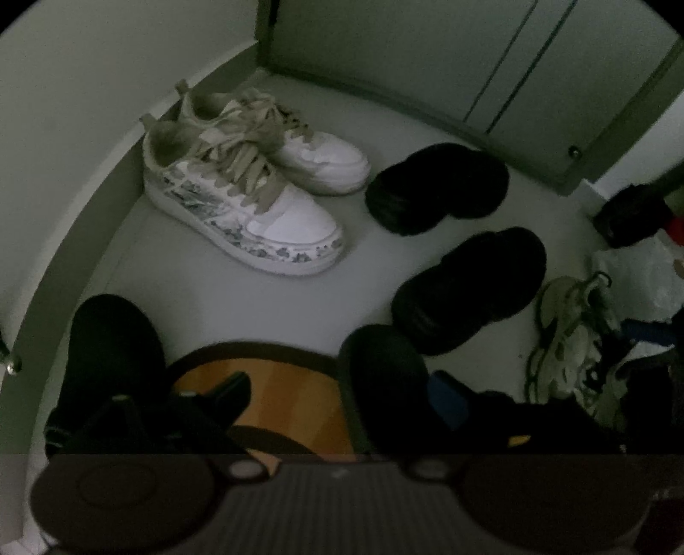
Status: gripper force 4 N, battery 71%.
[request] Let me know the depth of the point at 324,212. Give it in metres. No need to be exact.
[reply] ~0.36m
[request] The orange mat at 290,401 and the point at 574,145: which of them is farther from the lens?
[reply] The point at 574,145
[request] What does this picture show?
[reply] It shows several pieces of footwear on a pale floor in the corner of a room, with part of a gripper at the bottom.
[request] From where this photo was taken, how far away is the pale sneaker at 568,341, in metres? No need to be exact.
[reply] ~0.35m
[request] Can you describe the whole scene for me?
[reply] Light and dark footwear is spread over a pale floor beside a wall and a grey door or panel. An orange and brown mat lies near the front, and more items are crowded together on the right. The dark parts of a gripper cover the bottom of the view.
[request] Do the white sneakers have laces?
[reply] Yes, they do.
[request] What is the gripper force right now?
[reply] The gripper force is 4 N.
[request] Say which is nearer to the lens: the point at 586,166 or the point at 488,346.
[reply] The point at 488,346
